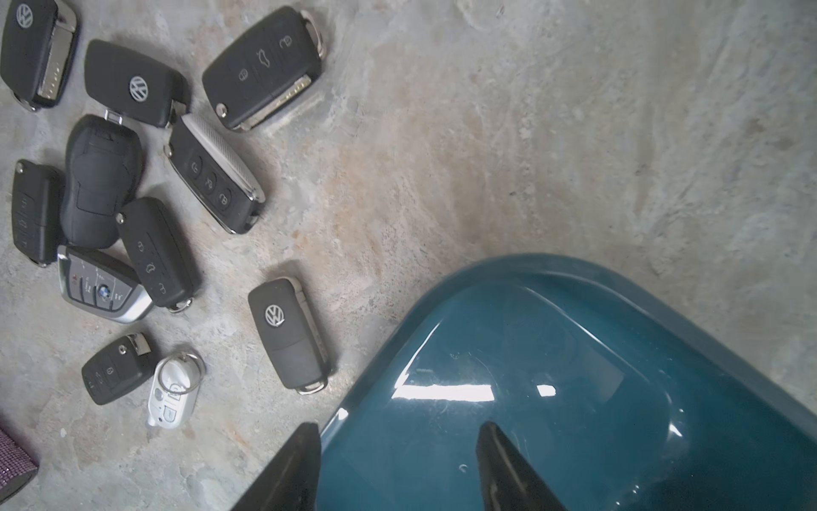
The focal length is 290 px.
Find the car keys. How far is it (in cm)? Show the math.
Location: (101, 181)
Edges: (95, 247), (108, 120)
Size in the image = sqrt((108 - 95)^2 + (247 - 120)^2) = 128 px
Real size: about 7.9 cm
Depth = focal length * real size / size in the image = 290 * 7.9 / 128 = 17.9 cm
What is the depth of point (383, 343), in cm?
17.4
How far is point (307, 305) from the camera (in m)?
0.176
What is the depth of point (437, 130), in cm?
14.9
